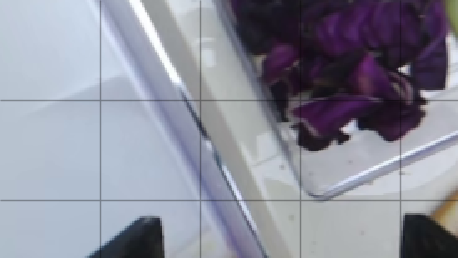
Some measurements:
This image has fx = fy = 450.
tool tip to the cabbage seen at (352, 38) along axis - 9.5 centimetres
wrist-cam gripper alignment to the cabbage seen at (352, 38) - 3.1 centimetres right and 4.2 centimetres up
